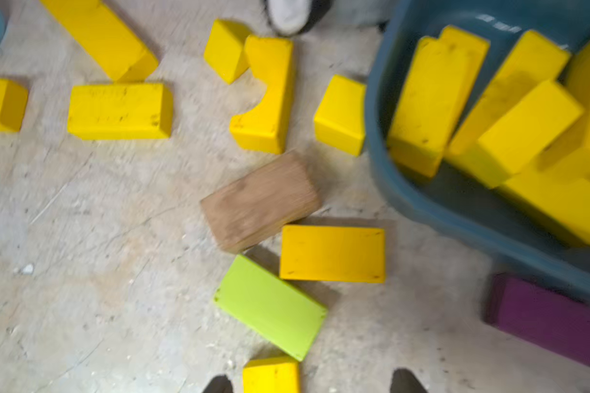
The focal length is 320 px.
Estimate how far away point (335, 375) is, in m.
0.186
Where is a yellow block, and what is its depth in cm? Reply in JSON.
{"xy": [95, 26], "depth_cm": 21.6}
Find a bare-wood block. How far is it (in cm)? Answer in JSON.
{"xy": [249, 209], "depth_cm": 17.4}
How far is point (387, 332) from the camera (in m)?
0.189
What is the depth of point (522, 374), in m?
0.183
